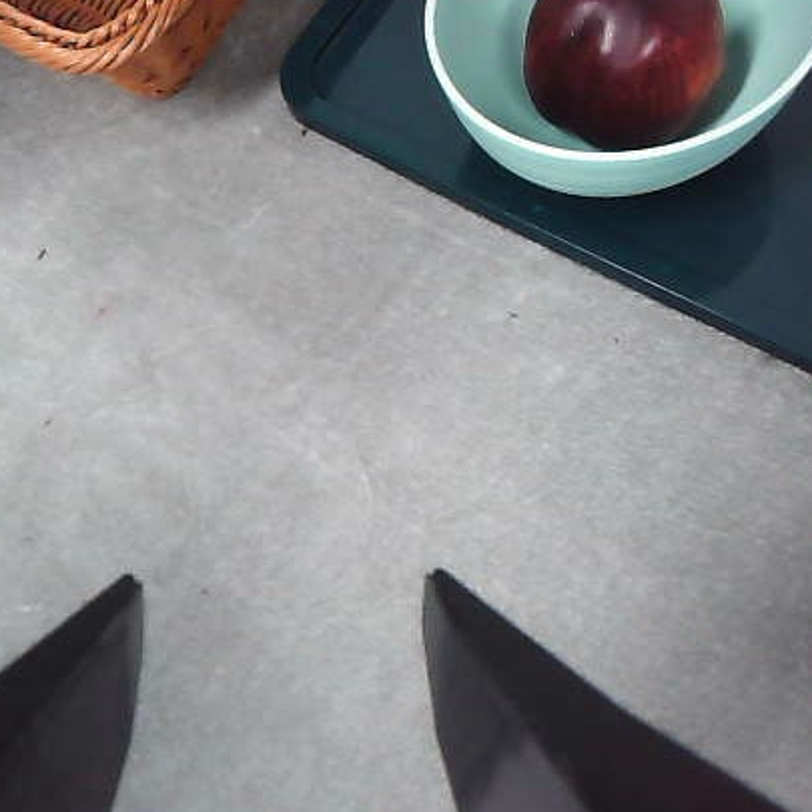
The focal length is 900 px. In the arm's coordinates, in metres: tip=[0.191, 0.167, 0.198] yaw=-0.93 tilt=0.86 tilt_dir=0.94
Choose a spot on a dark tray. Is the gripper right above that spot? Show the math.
Dark tray: pixel (776, 247)
Spot straight below the gripper: (466, 721)
Error right in the picture ≈ 0.112 m
Error up in the picture ≈ 0.142 m
Picture right, in the arm's axes = (cos(yaw), sin(yaw)) = (cos(-0.93), sin(-0.93)) = (0.598, -0.802)
Picture up, in the arm's axes = (-sin(yaw), cos(yaw)) = (0.802, 0.598)
Move = error right * picture right + error up * picture up = 0.112 * (0.598, -0.802) + 0.142 * (0.802, 0.598) = (0.181, -0.005) m
Goal = tip + move = (0.191, 0.167) + (0.181, -0.005) = (0.372, 0.162) m
Length of the move = sqrt(0.181^2 + (-0.005)^2) = 0.181 m
Lined up (within 0.02 m)? 0.181 >= 0.02, so no
